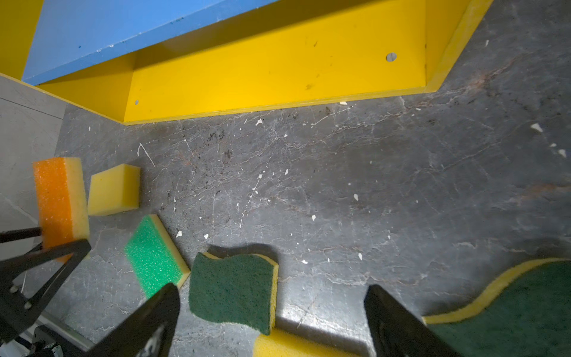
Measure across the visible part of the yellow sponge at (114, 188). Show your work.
Real size ≈ 7.5 cm
Opposite edges: (113, 213), (115, 167)
Size in pixels = sqrt((115 - 113)^2 + (213 - 167)^2) = 46 px
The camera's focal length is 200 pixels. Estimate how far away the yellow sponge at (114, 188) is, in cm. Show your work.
Distance from the camera = focal length * real size / size in pixels = 200 * 7.5 / 46 = 32.6 cm
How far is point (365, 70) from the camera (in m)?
0.221
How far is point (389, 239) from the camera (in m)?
0.197
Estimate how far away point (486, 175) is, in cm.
17.6
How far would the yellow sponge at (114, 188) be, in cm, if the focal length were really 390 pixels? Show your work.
Distance from the camera = focal length * real size / size in pixels = 390 * 7.5 / 46 = 63.6 cm
